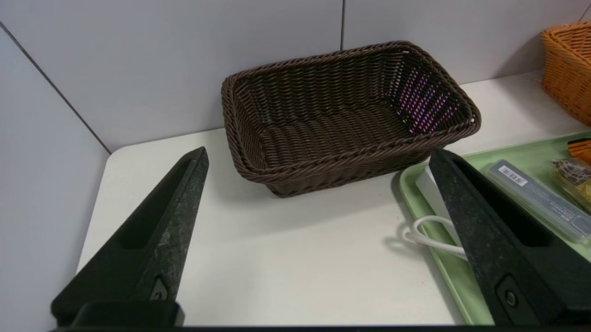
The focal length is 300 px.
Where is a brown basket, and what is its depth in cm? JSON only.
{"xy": [339, 116], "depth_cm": 49.0}
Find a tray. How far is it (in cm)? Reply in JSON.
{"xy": [528, 156], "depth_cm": 42.0}
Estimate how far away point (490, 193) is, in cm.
9.0
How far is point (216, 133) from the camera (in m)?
0.506
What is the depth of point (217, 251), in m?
0.371
